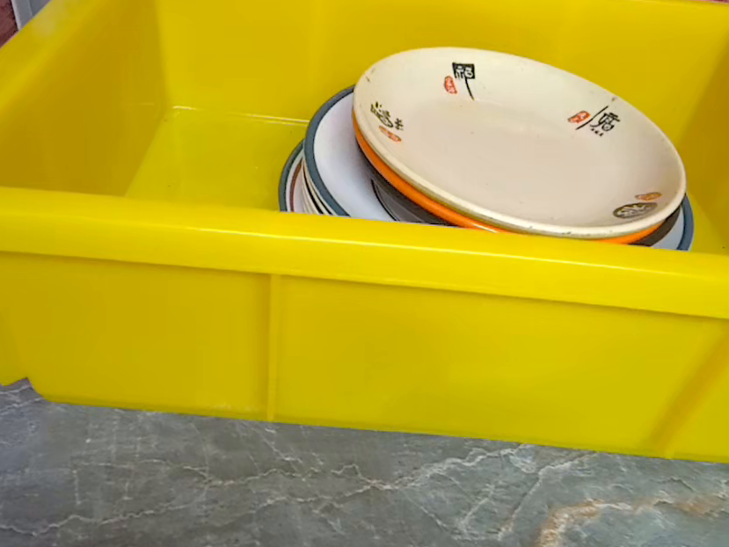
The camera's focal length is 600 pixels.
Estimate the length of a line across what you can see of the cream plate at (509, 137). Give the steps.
Real span ≈ 14.9 cm
Edges: (355, 89), (682, 198)
Span in the image = √((682 - 355)² + (198 - 89)²) = 345 px
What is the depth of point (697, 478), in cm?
23.3
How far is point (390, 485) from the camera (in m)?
0.22
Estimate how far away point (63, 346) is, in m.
0.21
